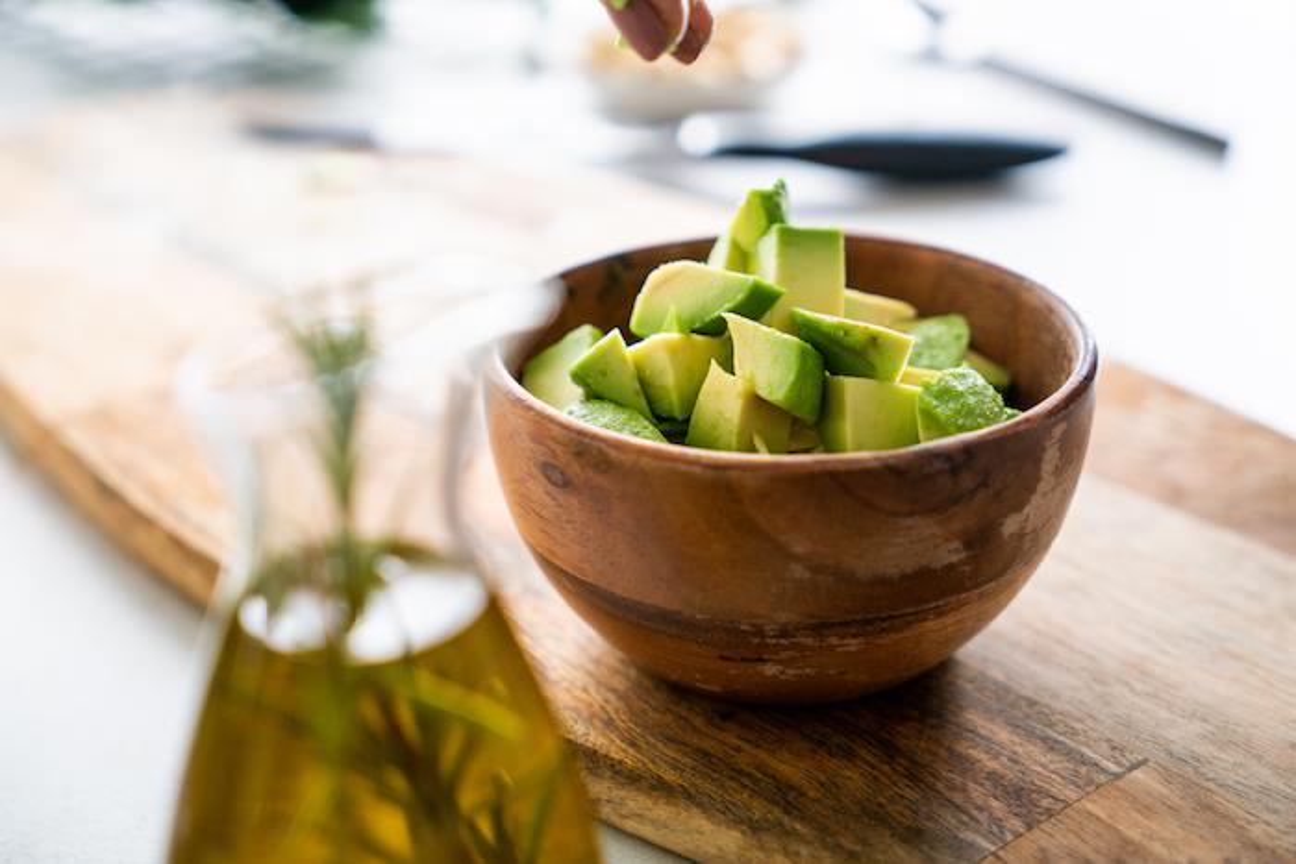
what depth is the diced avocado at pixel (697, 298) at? Around 0.496 metres.
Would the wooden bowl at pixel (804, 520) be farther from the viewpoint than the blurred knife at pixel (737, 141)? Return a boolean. False
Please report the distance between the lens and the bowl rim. Around 0.440 metres.
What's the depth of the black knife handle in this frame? Around 0.899 metres.
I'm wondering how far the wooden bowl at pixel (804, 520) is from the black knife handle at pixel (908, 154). Around 0.481 metres.
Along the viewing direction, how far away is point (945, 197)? Around 0.908 metres.
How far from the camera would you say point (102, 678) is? Around 0.564 metres.
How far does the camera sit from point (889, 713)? Around 0.500 metres.
